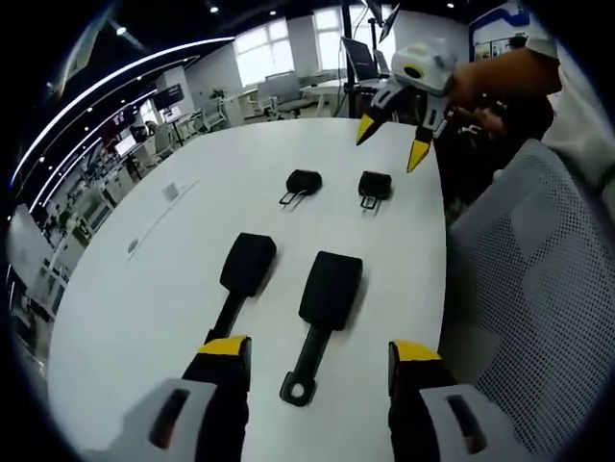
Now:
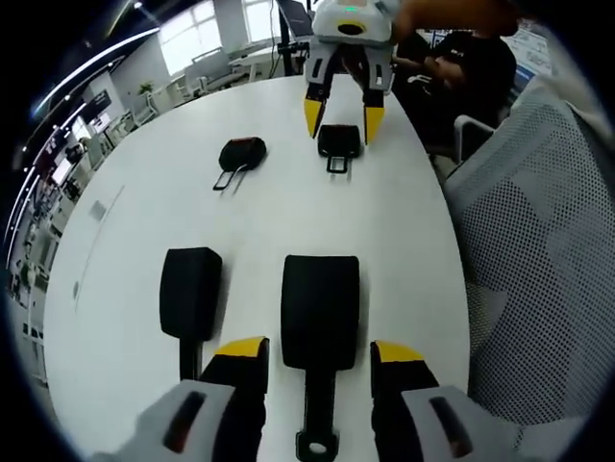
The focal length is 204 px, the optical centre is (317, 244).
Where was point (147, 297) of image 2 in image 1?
[210, 263]
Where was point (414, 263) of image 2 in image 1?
[407, 277]
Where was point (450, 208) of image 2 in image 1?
[451, 246]
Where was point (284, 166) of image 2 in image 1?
[333, 196]
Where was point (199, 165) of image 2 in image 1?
[269, 182]
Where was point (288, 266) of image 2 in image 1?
[318, 257]
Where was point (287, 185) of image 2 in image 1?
[332, 210]
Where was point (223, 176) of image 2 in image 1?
[287, 195]
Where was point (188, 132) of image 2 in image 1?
[261, 152]
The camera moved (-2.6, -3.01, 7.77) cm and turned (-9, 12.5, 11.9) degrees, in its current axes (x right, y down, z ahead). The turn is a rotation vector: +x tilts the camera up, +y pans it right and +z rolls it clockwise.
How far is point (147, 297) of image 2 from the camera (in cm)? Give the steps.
In image 1: (210, 263)
Lens distortion: too large to triangulate
Depth ≈ 15.2 cm
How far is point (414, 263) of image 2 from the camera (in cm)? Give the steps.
In image 1: (407, 277)
Lens distortion: too large to triangulate
Depth ≈ 15.8 cm
